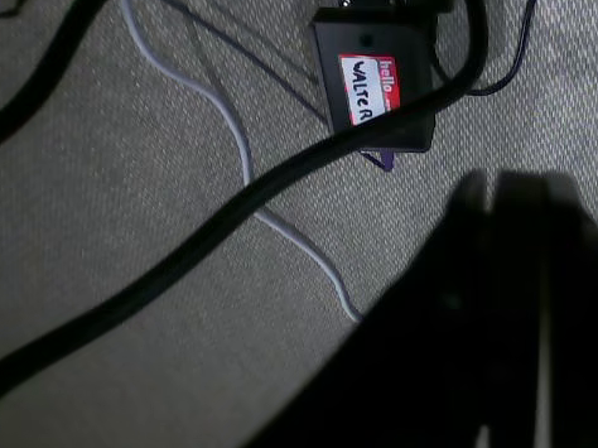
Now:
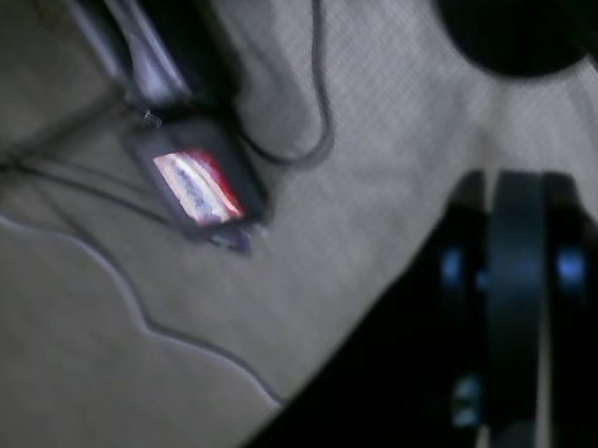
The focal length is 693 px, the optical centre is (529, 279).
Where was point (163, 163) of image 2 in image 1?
[348, 59]
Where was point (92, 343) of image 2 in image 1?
[194, 204]
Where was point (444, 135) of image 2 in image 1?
out of view
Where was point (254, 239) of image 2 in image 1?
[394, 153]
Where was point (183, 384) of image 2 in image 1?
[269, 269]
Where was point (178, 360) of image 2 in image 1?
[272, 245]
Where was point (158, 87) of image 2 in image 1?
out of view
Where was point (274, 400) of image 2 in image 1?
[351, 311]
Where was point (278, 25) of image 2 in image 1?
out of view
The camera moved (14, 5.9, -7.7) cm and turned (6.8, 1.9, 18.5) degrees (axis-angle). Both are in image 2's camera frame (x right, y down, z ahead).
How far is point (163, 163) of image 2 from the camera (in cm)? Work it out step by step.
Match in image 1: (348, 59)
Lens distortion: small
Without the rotation = (348, 59) rotated by (-6.8, -1.9, -18.5) degrees = (282, 214)
Parallax in x = 282 - 163 = 119 px
Pixels from centre = 282 - 529 = -247 px
Depth = (focal length * move right - pixels from centre * move ahead) / parallax = (693 * 14 - (-247) * (-7.7)) / 119 = (9702 - 1901.9) / 119 = 7800.1 / 119 = 65.5 cm
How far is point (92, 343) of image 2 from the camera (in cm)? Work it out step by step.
Match in image 1: (194, 204)
Lens distortion: small
Without the rotation = (194, 204) rotated by (-6.8, -1.9, -18.5) degrees = (171, 401)
Parallax in x = 171 - 92 = 79 px
Pixels from centre = 171 - 529 = -358 px
Depth = (focal length * move right - pixels from centre * move ahead) / parallax = (693 * 14 - (-358) * (-7.7)) / 79 = (9702 - 2756.6) / 79 = 6945.4 / 79 = 87.9 cm
